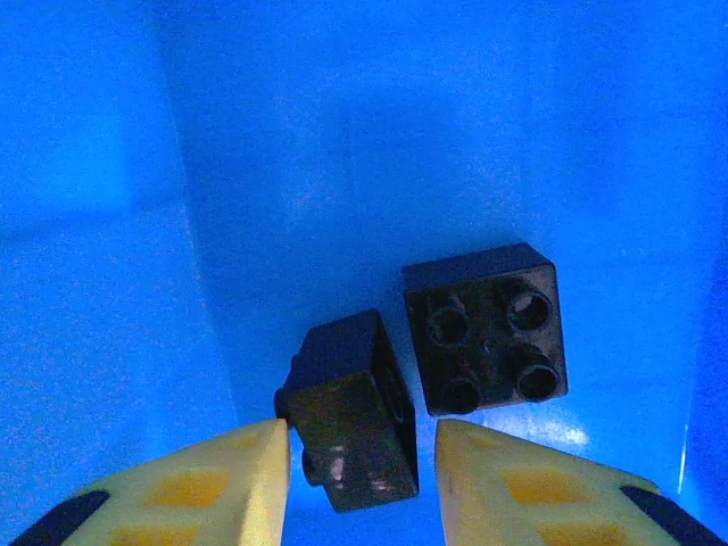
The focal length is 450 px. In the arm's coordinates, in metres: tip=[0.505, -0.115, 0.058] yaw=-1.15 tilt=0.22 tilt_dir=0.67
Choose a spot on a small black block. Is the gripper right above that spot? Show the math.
Small black block: at (345, 397)
Going straight down, the gripper lands at: (361, 443)
Offset right in the picture ≈ -0.003 m
Offset up in the picture ≈ 0.013 m
Picture right, in the arm's axes = (cos(yaw), sin(yaw)) = (cos(-1.15), sin(-1.15)) = (0.408, -0.913)
Picture up, in the arm's axes = (-sin(yaw), cos(yaw)) = (0.913, 0.408)
Move = offset right × picture right + offset up × picture up = -0.003 × (0.408, -0.913) + 0.013 × (0.913, 0.408) = (0.011, 0.008) m
New position = tip + move = (0.505, -0.115) + (0.011, 0.008) = (0.516, -0.107) m
Distance to move = √(0.011² + 0.008²) = 0.014 m
Lined up (within 0.02 m)? 0.014 < 0.02, so yes
